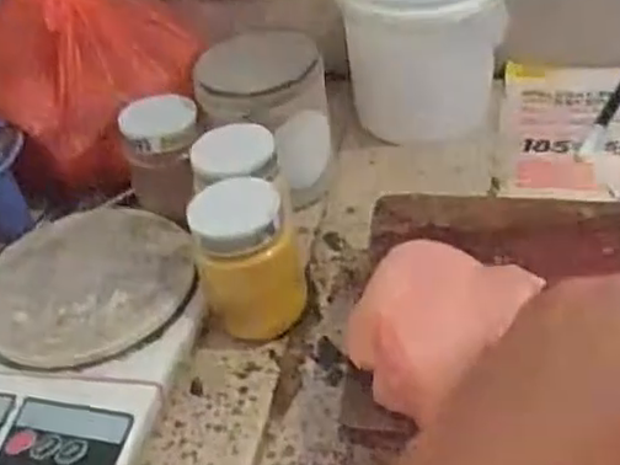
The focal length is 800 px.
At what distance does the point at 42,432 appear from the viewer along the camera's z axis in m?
0.425

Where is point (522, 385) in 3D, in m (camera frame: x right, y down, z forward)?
(0.081, 0.058, 0.309)

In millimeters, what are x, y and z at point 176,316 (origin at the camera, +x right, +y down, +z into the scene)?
(-78, 49, 467)

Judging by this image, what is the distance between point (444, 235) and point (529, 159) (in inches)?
6.05

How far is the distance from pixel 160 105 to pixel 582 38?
0.395 meters

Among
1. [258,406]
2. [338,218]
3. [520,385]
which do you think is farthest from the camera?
[338,218]

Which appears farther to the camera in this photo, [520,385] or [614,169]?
[614,169]

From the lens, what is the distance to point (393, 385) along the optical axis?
373mm

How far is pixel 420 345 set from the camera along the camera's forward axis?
36.6 cm

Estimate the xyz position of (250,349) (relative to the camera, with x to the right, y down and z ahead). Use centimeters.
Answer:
(-3.6, 7.0, 47.8)

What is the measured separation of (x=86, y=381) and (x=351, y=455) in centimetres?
14.8

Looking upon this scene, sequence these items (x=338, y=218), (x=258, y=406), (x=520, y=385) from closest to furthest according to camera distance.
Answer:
(x=520, y=385), (x=258, y=406), (x=338, y=218)

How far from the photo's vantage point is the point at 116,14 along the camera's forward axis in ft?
1.890

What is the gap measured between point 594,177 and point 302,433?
28.1cm

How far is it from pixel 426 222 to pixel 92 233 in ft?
0.706

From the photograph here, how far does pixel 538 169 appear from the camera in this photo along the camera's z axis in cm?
57.6

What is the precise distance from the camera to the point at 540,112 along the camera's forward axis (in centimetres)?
62.3

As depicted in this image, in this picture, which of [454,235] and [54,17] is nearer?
[454,235]

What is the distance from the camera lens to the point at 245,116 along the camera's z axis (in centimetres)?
51.2

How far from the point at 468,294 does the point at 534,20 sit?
427 millimetres

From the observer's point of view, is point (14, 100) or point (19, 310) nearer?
point (19, 310)

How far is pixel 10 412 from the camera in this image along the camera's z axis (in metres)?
0.433

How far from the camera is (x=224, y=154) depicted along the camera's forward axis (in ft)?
1.613
